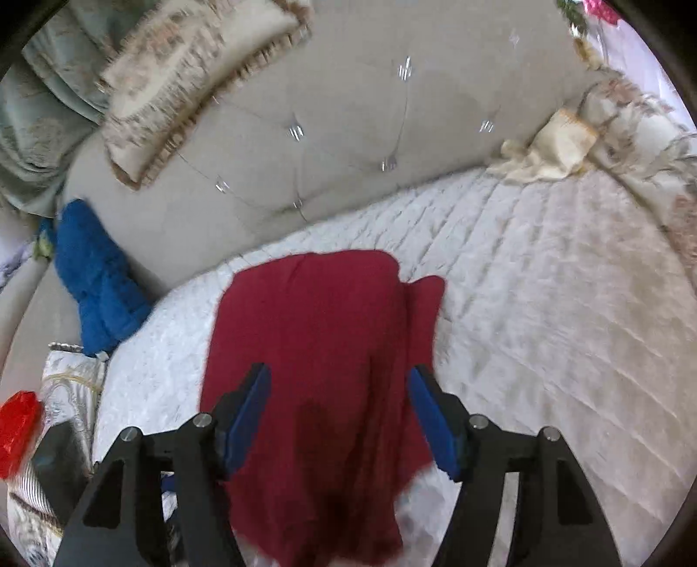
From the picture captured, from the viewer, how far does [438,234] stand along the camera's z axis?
25.3cm

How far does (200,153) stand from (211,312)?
260mm

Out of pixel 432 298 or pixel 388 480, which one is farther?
pixel 432 298

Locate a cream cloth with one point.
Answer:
[549,153]

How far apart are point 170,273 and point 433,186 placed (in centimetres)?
61.8

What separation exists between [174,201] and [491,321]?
52.5 centimetres

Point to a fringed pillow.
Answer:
(187,87)

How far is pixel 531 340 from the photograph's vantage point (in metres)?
0.149

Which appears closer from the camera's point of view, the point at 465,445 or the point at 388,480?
the point at 465,445

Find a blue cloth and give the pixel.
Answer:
(96, 279)

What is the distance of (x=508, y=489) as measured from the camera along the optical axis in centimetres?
10.3

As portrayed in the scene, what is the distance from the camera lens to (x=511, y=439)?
0.208 ft

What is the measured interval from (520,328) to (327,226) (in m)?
0.292

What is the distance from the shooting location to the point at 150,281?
627 millimetres

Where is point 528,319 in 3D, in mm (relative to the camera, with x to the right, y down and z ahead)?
(141, 16, 159)

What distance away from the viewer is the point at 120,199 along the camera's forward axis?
1.395ft

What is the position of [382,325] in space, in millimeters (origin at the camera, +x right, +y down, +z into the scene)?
(32, 19, 183)

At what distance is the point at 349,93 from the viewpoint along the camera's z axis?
0.246 metres

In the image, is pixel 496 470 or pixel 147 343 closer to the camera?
pixel 496 470

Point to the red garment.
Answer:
(318,332)

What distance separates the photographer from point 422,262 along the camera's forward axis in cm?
24.1
